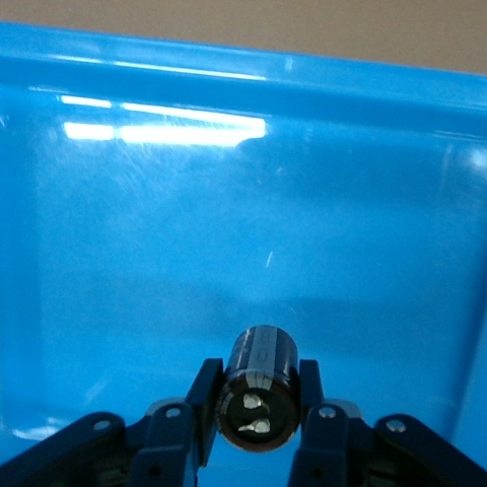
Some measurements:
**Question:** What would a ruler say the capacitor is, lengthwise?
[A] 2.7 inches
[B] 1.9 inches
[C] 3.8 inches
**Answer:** B

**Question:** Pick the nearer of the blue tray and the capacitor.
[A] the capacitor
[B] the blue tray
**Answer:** A

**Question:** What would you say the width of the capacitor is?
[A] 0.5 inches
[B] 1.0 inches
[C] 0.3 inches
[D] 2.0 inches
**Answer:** B

